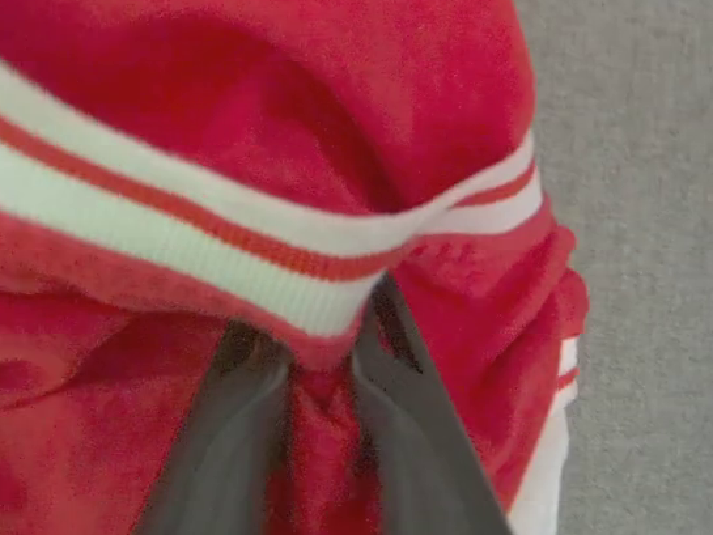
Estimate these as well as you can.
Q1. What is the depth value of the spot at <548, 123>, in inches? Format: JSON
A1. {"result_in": 5.7}

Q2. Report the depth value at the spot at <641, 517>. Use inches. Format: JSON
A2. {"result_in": 6.8}

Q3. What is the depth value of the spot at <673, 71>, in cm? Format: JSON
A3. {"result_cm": 15.8}

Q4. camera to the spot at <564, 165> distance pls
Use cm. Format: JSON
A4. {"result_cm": 14.9}

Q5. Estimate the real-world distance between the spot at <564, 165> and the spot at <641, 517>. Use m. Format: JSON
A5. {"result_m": 0.092}

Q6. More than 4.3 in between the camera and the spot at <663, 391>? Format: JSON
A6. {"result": true}

